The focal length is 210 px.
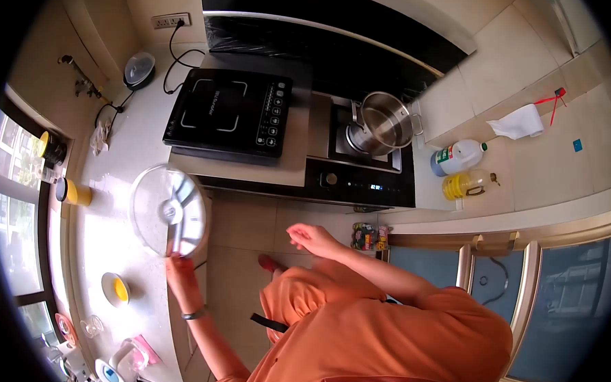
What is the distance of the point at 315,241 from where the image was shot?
464mm

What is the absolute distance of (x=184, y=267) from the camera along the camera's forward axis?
38.4 cm

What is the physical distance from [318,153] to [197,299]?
0.577 m

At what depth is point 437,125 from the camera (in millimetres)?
720

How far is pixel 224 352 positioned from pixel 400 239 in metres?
1.393

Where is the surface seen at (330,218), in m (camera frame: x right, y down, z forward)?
(0.176, 0.197, 1.506)

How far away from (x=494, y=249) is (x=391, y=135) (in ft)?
2.398

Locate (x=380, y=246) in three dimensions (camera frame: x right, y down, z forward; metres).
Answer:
(0.485, 0.370, 1.282)

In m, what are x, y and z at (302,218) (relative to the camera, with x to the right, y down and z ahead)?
(-0.022, 0.194, 1.505)

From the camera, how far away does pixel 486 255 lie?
666 millimetres

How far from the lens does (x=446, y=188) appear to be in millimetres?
792

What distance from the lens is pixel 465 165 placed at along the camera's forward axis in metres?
0.688

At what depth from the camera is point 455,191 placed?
74.0 centimetres

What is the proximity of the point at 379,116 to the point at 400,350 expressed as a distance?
2.337 ft

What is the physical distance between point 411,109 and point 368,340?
3.169 ft

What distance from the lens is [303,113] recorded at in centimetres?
63.9

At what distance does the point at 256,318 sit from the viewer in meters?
0.475
